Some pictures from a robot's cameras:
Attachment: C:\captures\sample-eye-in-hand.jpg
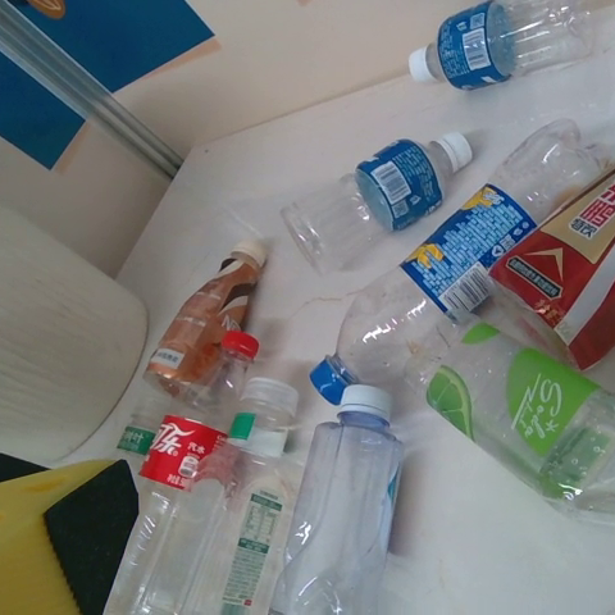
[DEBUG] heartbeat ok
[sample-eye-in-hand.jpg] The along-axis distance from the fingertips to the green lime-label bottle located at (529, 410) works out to 0.12 m.
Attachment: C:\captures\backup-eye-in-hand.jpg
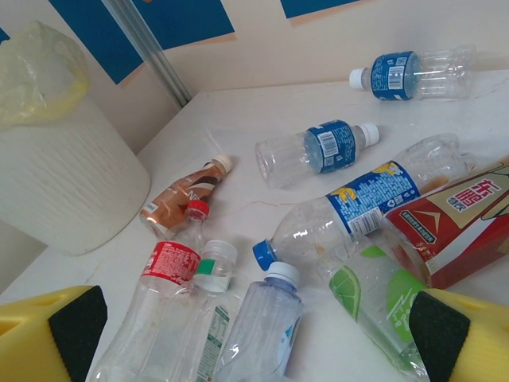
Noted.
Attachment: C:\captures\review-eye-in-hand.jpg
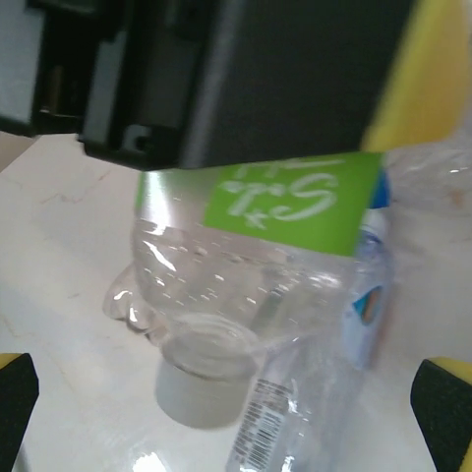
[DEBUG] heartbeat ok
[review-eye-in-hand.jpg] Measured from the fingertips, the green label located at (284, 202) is 0.05 m away.
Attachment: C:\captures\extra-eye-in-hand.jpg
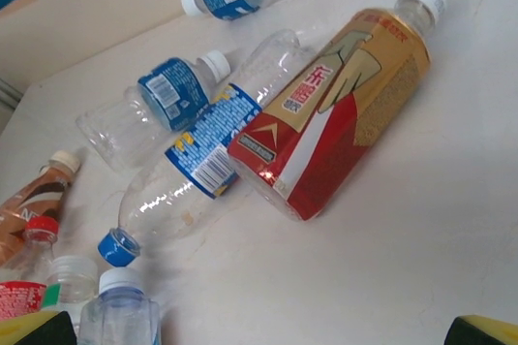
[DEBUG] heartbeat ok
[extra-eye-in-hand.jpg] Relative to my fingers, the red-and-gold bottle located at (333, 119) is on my right.
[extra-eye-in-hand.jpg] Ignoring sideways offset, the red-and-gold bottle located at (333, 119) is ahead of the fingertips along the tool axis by 0.16 m.
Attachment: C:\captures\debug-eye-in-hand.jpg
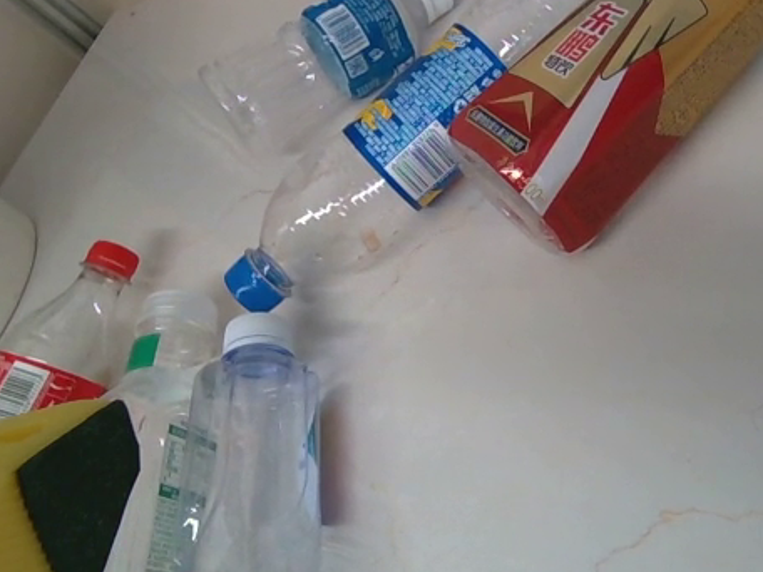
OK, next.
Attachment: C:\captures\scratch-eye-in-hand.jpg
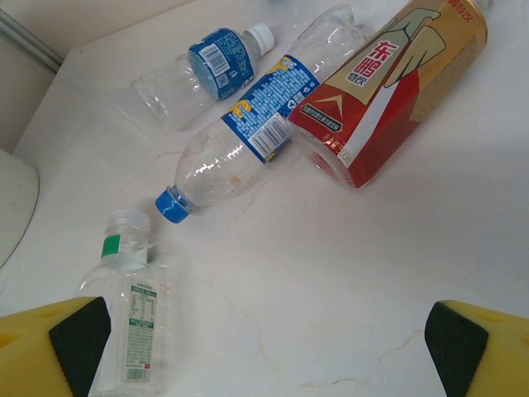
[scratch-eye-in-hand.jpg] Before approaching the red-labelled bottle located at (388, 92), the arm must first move 0.08 m right and 0.04 m up.
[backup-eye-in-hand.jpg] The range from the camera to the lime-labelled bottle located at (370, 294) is 0.24 m.
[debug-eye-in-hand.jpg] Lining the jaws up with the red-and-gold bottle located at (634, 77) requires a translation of 0.07 m right and 0.00 m up.
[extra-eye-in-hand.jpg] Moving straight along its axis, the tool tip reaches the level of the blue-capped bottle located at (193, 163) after 0.20 m.
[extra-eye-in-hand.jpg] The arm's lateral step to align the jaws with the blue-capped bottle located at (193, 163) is 0.05 m left.
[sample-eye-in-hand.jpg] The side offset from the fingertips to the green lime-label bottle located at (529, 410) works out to 0.07 m right.
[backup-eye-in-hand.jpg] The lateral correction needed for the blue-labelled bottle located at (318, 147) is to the right.
